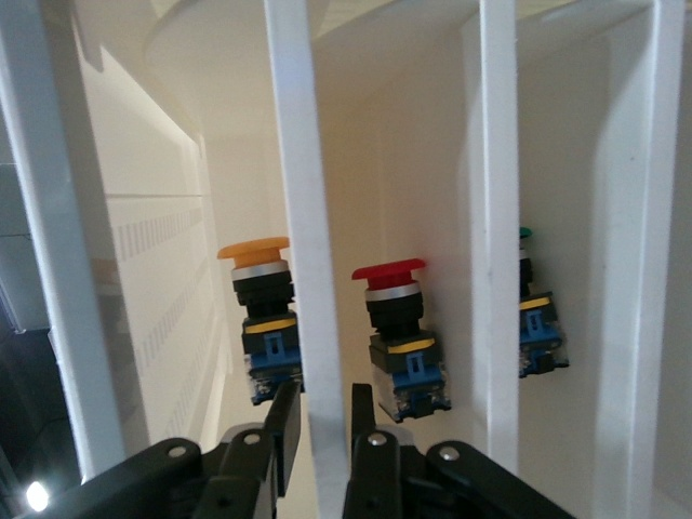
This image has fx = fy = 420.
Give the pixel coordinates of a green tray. green tray not found
